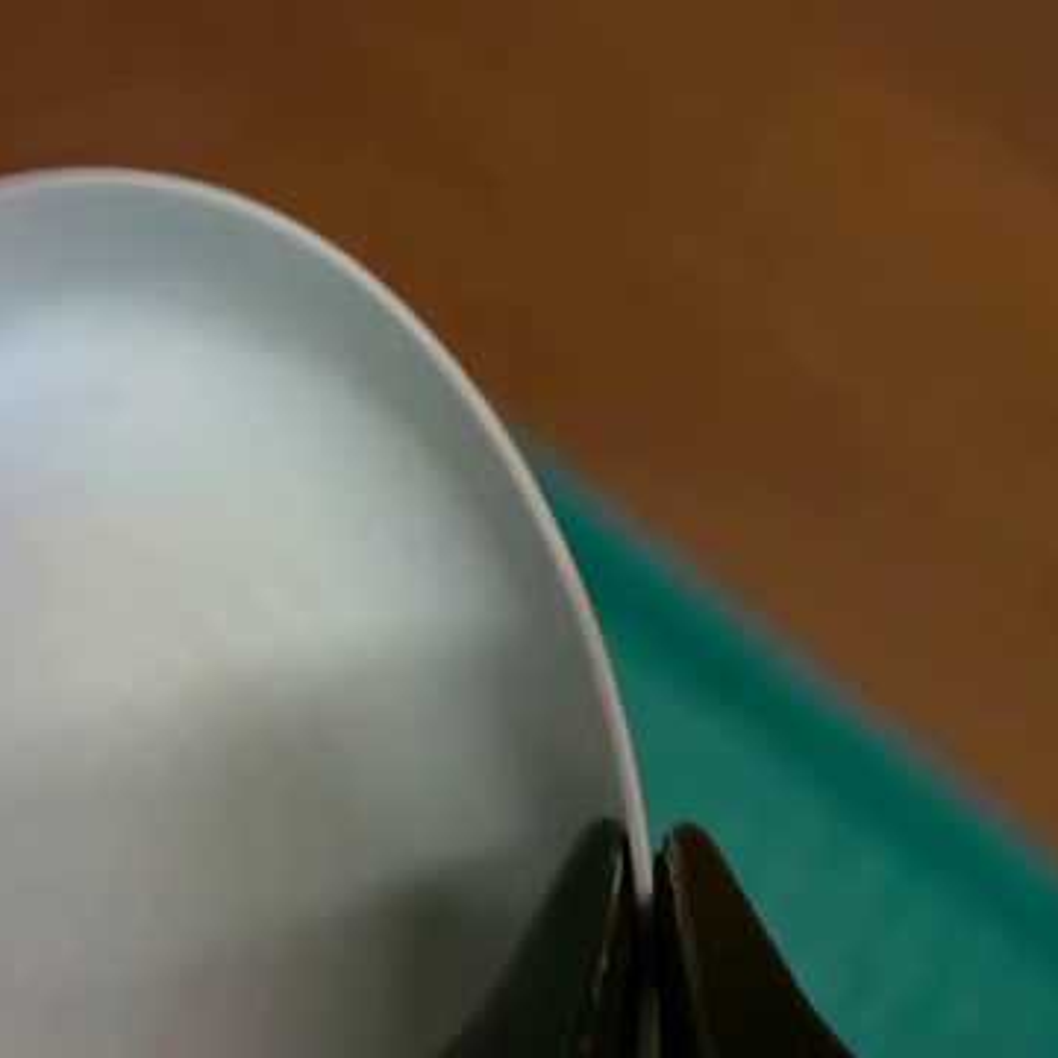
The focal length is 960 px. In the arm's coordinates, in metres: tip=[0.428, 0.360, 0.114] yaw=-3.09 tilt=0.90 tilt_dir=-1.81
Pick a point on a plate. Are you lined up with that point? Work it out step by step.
Plate: at (154, 648)
Spot straight below the gripper: (445, 913)
Error right in the picture ≈ -0.054 m
Error up in the picture ≈ 0.031 m
Picture right, in the arm's axes = (cos(yaw), sin(yaw)) = (cos(-3.09), sin(-3.09)) = (-0.999, -0.052)
Picture up, in the arm's axes = (-sin(yaw), cos(yaw)) = (0.052, -0.999)
Move = error right · picture right + error up · picture up = -0.054 · (-0.999, -0.052) + 0.031 · (0.052, -0.999) = (0.056, -0.028) m
New position = tip + move = (0.428, 0.360) + (0.056, -0.028) = (0.484, 0.332) m
Length of the move = √(0.056² + (-0.028)²) = 0.063 m
Lined up (within 0.02 m)? 0.063 ≥ 0.02, so no
